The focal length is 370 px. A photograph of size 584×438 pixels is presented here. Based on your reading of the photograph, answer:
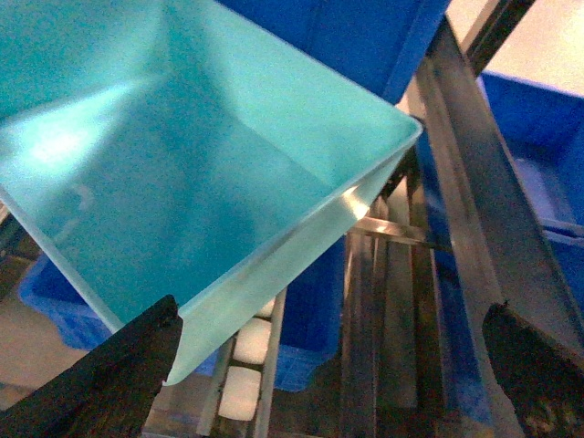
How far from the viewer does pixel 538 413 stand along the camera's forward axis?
0.080m

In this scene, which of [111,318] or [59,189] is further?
[59,189]

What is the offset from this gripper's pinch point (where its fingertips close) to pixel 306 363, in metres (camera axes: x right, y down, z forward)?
(0.006, 0.207, 0.504)

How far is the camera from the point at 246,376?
0.785 feet

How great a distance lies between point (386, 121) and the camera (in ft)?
0.898

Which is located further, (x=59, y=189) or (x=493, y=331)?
(x=59, y=189)

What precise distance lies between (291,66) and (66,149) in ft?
0.692

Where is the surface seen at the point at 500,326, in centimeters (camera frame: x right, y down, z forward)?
(5.2, 2.6, 9.3)

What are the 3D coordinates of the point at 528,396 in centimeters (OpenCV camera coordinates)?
(5.2, 3.9, 8.2)

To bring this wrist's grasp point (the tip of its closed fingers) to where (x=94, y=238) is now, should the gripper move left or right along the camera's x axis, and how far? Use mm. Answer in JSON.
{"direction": "left", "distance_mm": 163}

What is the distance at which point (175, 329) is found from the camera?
0.097 m

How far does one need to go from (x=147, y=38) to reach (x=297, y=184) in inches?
8.27

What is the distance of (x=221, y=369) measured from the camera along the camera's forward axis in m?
0.255

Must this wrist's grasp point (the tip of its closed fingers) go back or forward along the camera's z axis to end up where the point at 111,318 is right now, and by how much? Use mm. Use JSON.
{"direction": "forward", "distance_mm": 50}

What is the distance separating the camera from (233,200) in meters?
0.322

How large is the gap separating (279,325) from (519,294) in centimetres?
19.5

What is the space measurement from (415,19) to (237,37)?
0.561 feet

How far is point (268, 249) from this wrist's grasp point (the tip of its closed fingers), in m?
0.075

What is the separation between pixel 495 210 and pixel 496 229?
0.023 meters

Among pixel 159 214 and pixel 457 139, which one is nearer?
pixel 159 214

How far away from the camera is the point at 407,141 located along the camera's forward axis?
0.248m

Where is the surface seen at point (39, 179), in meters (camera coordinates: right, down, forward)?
(-0.212, -0.037, 0.302)

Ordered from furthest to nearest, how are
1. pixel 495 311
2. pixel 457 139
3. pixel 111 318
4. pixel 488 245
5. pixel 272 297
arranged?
1. pixel 457 139
2. pixel 488 245
3. pixel 272 297
4. pixel 111 318
5. pixel 495 311

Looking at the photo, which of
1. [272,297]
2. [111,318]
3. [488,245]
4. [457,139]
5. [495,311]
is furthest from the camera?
[457,139]

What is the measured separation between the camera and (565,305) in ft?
0.881

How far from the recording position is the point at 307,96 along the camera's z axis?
30.3cm
